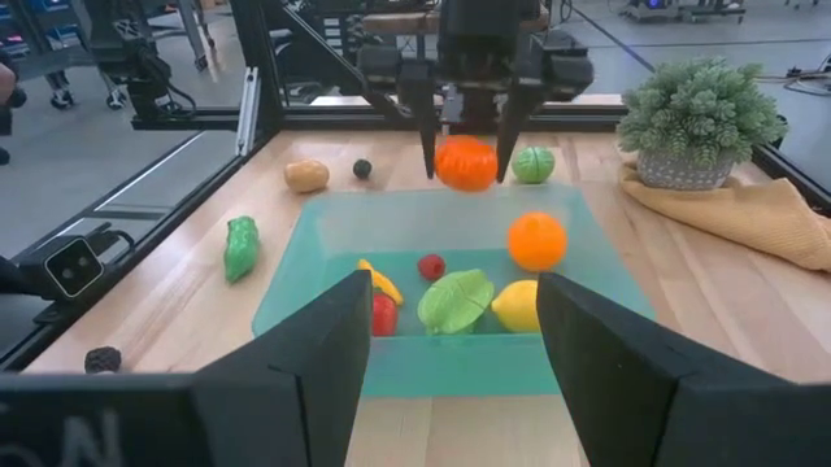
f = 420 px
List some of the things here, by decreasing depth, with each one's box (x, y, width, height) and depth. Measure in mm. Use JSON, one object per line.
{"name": "brown potato", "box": [284, 160, 46, 33], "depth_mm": 533}
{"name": "teal plastic bin", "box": [253, 184, 401, 213], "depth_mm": 426}
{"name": "potted green plant", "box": [618, 58, 169, 133], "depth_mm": 417}
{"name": "green leafy vegetable", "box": [223, 215, 37, 68], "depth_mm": 405}
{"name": "tan cloth", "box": [619, 162, 212, 109], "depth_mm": 397}
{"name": "green leafy vegetable", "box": [418, 270, 77, 65], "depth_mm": 318}
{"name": "yellow lemon", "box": [491, 280, 49, 52], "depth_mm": 316}

